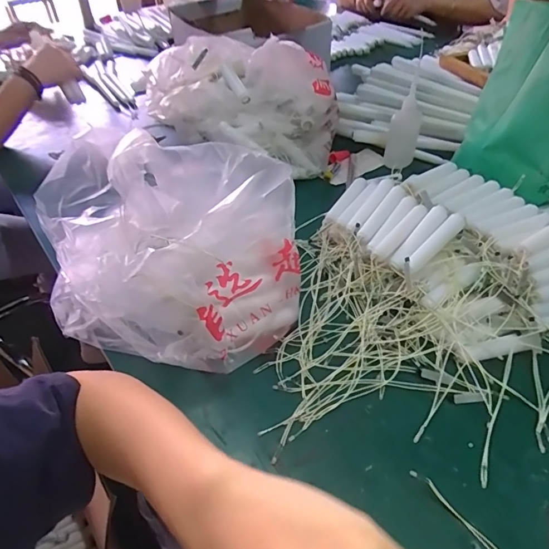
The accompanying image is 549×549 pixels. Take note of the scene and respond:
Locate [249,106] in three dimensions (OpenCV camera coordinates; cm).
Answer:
(-4.0, -26.8, 67.4)

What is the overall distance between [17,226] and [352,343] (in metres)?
0.956

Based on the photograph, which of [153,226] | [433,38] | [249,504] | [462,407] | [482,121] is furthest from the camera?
[433,38]

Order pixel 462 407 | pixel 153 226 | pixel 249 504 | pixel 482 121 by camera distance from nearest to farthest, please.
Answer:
pixel 249 504 < pixel 462 407 < pixel 153 226 < pixel 482 121

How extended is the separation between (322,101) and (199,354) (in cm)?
44.6

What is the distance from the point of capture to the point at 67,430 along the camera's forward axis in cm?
27.8

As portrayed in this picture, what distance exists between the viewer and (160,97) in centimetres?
73.4

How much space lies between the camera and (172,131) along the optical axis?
75.3cm

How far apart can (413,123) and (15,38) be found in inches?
37.28

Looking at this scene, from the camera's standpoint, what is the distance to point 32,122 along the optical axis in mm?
877

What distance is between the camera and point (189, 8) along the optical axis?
1.035m

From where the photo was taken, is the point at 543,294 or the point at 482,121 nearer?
the point at 543,294

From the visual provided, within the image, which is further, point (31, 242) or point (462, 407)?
point (31, 242)

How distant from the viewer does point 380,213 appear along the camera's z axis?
0.520 m

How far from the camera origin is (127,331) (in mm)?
431

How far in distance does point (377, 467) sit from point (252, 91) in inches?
22.25

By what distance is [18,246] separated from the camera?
1039 millimetres

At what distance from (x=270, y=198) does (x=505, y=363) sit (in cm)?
29.1

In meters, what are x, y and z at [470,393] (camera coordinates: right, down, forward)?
(0.188, 0.114, 0.406)

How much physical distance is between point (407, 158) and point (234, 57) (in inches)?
12.93

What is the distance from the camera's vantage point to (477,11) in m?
1.295

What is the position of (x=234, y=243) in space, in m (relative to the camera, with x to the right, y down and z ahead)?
(-0.038, -0.030, 0.404)

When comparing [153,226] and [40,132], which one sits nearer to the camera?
[153,226]
